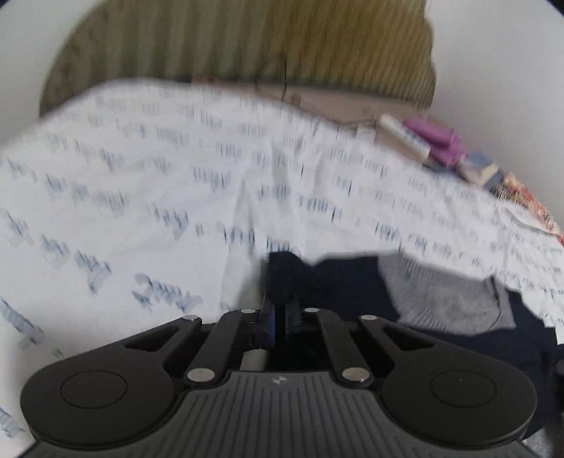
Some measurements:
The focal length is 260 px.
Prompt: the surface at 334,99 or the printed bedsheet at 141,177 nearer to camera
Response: the printed bedsheet at 141,177

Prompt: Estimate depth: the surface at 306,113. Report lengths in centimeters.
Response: 59.1 centimeters

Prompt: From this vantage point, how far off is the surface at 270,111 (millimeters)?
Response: 381 millimeters

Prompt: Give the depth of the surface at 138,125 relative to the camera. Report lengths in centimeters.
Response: 28.6 centimeters

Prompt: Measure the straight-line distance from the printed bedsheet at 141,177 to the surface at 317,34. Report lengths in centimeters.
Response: 78.9 centimeters

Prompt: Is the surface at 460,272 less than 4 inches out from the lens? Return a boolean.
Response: false

